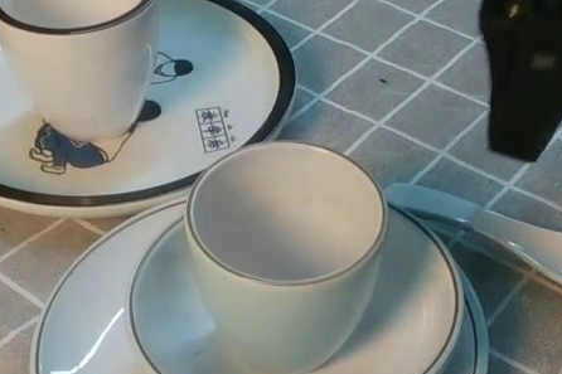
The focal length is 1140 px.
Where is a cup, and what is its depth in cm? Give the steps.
Position in the image: (287, 204)
Edges: (255, 368), (301, 143)
Size in the image = sqrt((301 - 255)**2 + (368 - 143)**2) = 230 px
True size ~ 8.8 cm
Distance = focal length * true size / size in the image = 1140 * 8.8 / 230 = 43.6 cm
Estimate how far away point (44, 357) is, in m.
0.450
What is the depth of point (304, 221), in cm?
43.4
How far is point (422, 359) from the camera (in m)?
0.433
